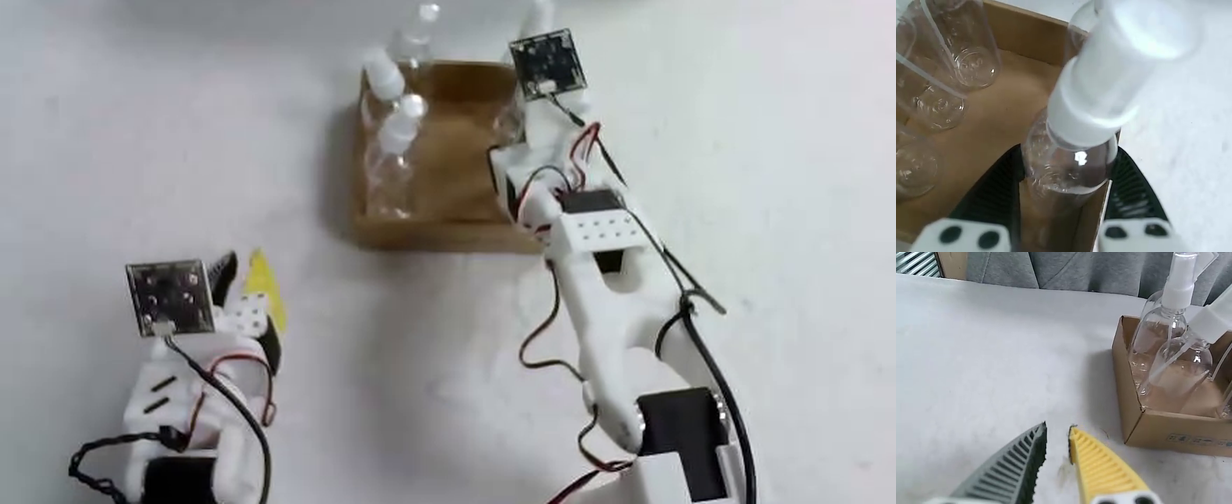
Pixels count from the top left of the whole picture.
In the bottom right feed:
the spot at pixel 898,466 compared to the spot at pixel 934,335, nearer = the spot at pixel 898,466
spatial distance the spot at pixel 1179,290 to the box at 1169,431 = 11.1 centimeters
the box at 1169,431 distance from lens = 19.4 centimeters
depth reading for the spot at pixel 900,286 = 36.0 centimeters
